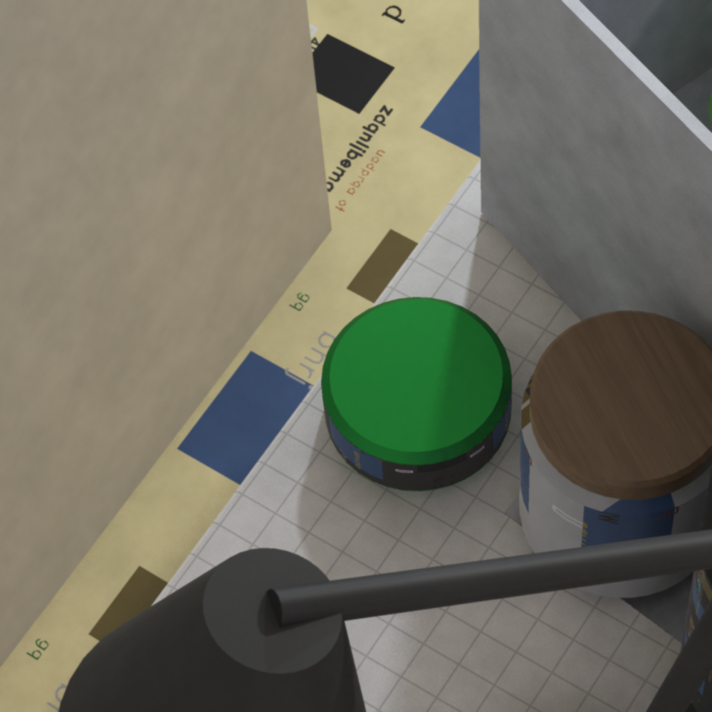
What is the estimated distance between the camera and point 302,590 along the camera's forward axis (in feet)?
2.304

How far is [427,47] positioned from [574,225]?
0.947 metres

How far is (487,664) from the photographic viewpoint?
1074 mm

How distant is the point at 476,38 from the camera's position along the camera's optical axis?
2.021 m

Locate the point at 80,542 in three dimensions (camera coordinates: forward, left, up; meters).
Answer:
(1.793, 0.198, -0.134)

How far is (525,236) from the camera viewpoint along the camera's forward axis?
3.782 ft

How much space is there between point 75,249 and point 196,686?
0.877 metres

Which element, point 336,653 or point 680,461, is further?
point 680,461

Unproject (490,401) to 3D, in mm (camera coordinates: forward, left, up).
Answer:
(1096, -59, -20)

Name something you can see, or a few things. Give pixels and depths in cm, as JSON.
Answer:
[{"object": "jar", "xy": [617, 438], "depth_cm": 100.1}]

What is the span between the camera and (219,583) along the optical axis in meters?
0.703

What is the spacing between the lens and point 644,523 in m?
1.013

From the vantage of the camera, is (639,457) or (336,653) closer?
(336,653)

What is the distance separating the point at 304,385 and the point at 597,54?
3.024 ft

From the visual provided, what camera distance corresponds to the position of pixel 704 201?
3.163 ft

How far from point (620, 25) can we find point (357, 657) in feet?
1.009

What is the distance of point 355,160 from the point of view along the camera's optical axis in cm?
196.9

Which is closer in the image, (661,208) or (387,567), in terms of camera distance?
(661,208)
